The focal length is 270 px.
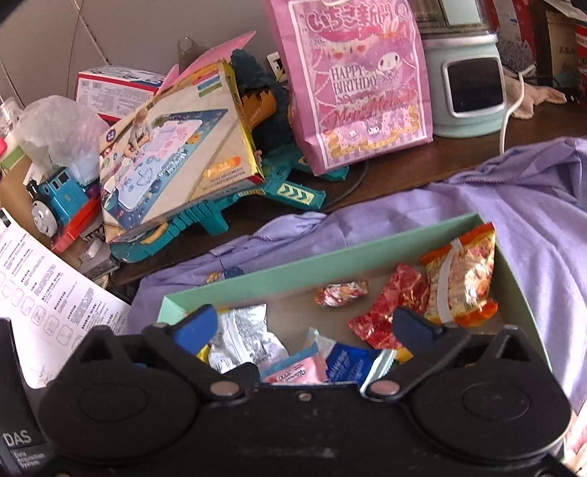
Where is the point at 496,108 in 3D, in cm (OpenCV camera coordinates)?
(32.2, -22.4, 33.0)

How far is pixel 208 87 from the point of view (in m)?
0.375

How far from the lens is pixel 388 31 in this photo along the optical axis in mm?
249

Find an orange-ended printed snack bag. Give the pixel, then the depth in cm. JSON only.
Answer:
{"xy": [458, 279], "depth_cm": 18.9}

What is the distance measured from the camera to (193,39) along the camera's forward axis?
0.519 metres

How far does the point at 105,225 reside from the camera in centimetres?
40.4

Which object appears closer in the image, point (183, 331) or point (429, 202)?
point (183, 331)

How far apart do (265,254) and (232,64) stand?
0.349 meters

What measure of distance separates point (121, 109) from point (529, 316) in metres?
0.837

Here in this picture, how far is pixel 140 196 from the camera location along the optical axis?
39.1cm

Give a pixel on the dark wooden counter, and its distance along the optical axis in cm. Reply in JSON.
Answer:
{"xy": [403, 164], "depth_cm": 39.4}

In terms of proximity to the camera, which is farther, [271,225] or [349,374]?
[271,225]

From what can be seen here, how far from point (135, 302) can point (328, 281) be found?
0.388m

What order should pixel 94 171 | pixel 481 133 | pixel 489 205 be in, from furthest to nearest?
pixel 94 171 → pixel 481 133 → pixel 489 205

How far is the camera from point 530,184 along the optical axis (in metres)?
0.273

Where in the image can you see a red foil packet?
(389, 312)

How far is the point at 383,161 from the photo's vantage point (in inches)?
16.30

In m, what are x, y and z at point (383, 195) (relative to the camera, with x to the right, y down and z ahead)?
(0.111, -0.065, 0.368)

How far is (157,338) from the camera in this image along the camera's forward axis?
0.245 feet

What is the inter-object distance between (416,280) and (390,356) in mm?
88

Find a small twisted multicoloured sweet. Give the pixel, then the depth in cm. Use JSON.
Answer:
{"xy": [341, 291], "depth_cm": 28.8}
